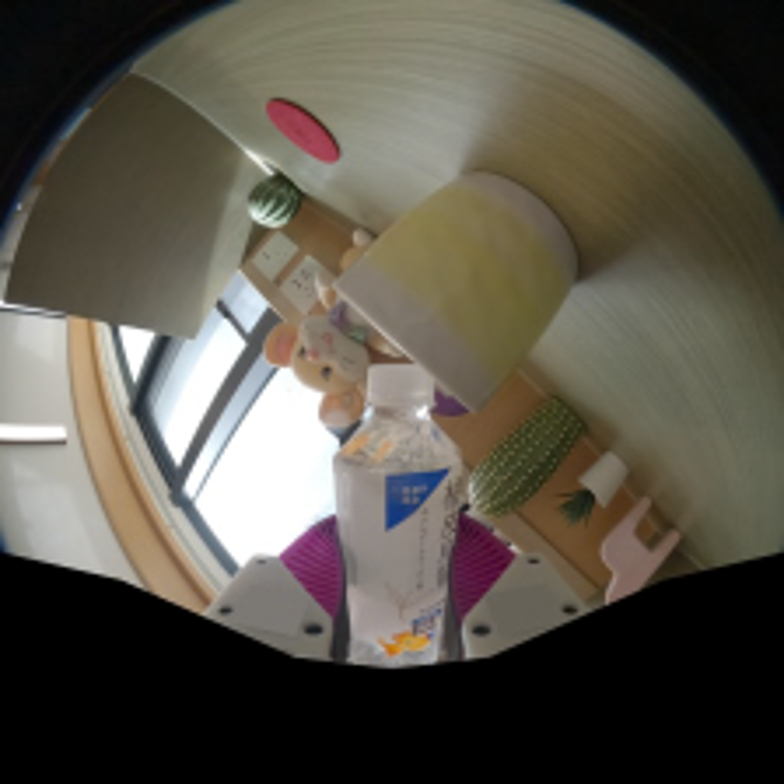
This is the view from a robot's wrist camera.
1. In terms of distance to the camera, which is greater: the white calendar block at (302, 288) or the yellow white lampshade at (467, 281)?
white calendar block
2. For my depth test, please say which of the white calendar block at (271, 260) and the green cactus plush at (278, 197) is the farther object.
white calendar block
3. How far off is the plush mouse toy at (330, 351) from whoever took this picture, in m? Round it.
0.41
